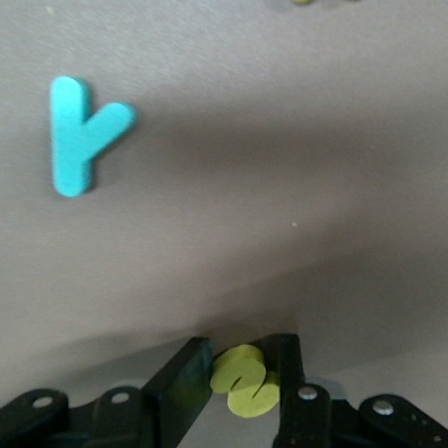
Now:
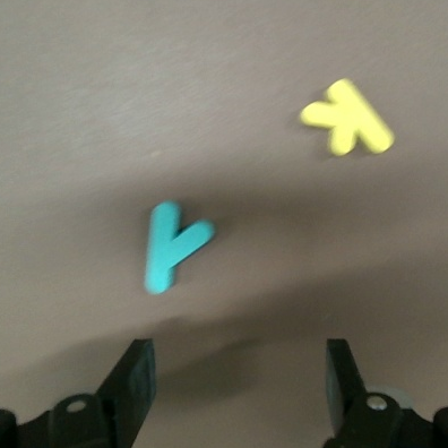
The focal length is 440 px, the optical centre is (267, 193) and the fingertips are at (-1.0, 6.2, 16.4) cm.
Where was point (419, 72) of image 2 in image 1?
out of view
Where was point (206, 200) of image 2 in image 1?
[120, 74]
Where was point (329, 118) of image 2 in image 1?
out of view
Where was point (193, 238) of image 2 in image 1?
[109, 125]
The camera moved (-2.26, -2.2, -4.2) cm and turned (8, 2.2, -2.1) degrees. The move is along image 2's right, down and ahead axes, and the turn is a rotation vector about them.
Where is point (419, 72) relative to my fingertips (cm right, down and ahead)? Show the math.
Same point in image 1: out of view, so can't triangulate
Depth by eye ≈ 18.2 cm
Right of the camera = (x - centre x) × depth / focal length = (419 - 267) × 18.2 / 440 = 6.3 cm
Down from the camera = (y - centre y) × depth / focal length = (72 - 193) × 18.2 / 440 = -5.0 cm
Offset = (right, down, depth) - fingertips = (6.3, -5.0, 18.2) - (-1.0, 6.2, 16.4) = (7.3, -11.2, 1.8) cm
Is that point where the fingertips would close? no
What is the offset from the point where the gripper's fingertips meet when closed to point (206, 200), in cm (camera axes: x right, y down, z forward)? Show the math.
Same point in image 1: (120, 74)
Lens distortion: small
With the camera's turn undone = (120, 74) rotated by (-8, -2.2, 2.1) degrees = (109, 131)
Shift in x = 109 - 206 = -97 px
Pixels from centre = 109 - 267 = -158 px
Depth = (focal length × move right - pixels from centre × move ahead) / shift = (440 × (-2.26) - (-158) × (-4.2)) / (-97) = (-994.4 - 663.6) / (-97) = -1658 / (-97) = 17.1 cm
Right of the camera = (x - centre x) × depth / focal length = (206 - 267) × 17.1 / 440 = -2.4 cm
Down from the camera = (y - centre y) × depth / focal length = (200 - 193) × 17.1 / 440 = 0.3 cm
Offset = (right, down, depth) - fingertips = (-2.4, 0.3, 17.1) - (-1.0, 6.2, 16.4) = (-1.4, -5.9, 0.7) cm
Is that point where the fingertips would close? no
